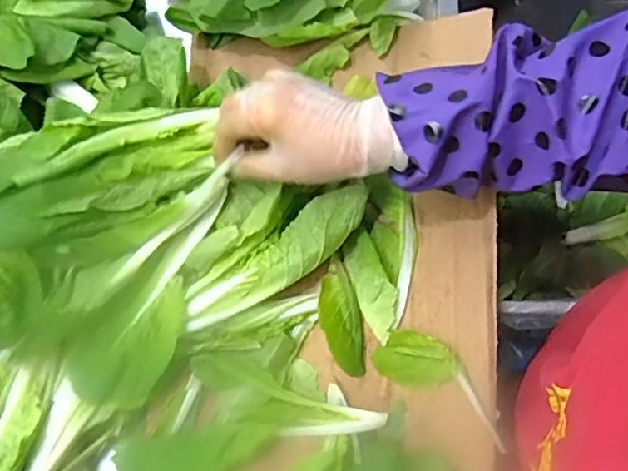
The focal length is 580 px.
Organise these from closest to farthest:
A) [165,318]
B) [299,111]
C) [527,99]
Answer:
[527,99], [299,111], [165,318]

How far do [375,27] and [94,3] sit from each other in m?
0.24

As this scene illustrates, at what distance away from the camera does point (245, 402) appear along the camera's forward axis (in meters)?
0.44

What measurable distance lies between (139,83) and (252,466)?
0.32 m

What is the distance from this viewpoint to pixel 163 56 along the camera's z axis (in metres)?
0.52

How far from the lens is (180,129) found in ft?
1.53

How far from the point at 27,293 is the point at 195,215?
14.5cm

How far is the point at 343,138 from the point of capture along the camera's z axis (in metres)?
0.39

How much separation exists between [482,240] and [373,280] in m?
0.10

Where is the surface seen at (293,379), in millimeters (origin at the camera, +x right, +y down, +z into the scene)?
(-16, 115, 465)

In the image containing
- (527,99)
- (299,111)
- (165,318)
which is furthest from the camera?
(165,318)

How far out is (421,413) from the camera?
44.0 centimetres

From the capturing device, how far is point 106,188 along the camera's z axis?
1.433 feet

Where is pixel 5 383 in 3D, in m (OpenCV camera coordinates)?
(-0.228, 0.110, 0.452)

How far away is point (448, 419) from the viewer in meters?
0.42

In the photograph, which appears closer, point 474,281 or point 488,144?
point 488,144

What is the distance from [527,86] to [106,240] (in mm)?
315

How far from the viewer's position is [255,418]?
1.424 feet

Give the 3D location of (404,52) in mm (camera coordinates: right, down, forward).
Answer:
(85, -169, 534)

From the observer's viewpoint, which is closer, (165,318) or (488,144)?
(488,144)

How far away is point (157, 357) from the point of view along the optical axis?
0.44 metres

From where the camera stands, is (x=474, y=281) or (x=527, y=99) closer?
(x=527, y=99)

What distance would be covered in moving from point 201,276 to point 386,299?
0.15 metres
